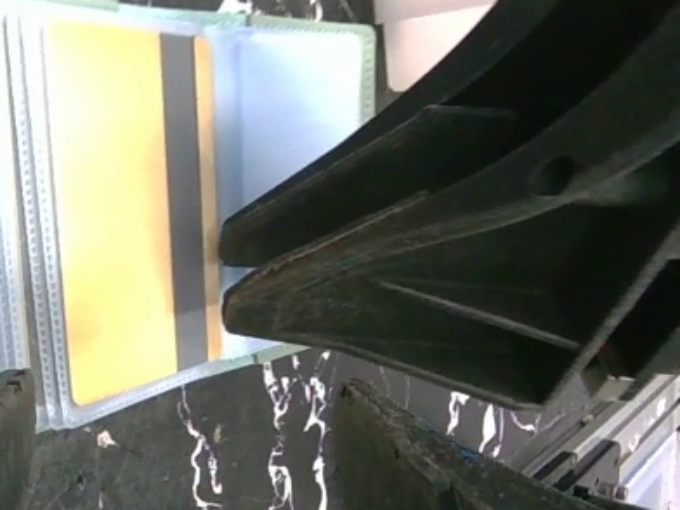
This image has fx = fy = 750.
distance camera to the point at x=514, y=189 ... 15.4cm
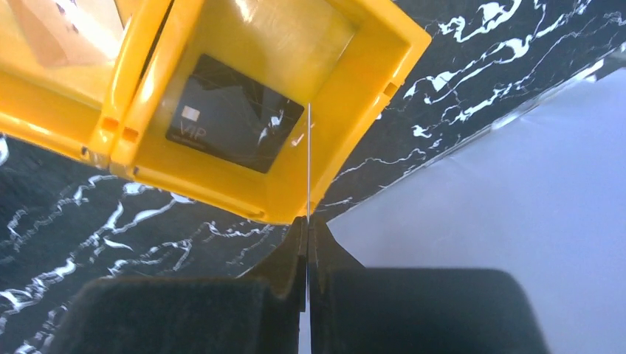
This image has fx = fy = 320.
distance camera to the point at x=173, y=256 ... 30.4cm
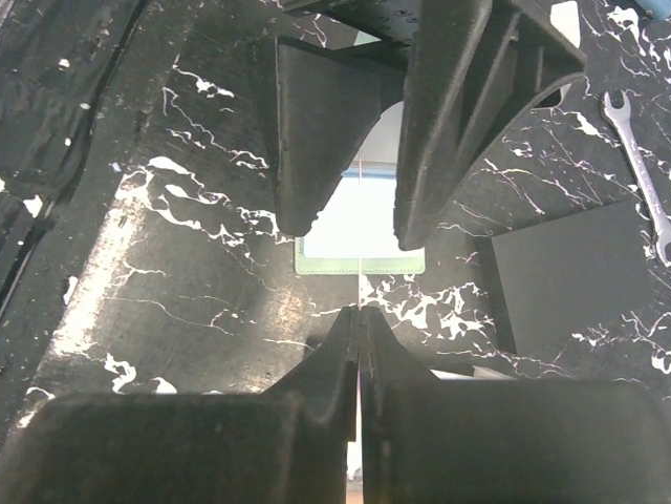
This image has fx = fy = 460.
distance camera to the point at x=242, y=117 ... 34.0cm
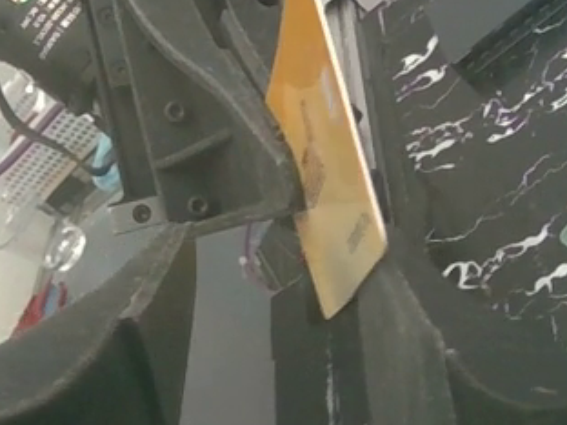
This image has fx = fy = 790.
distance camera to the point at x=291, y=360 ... 63.0cm
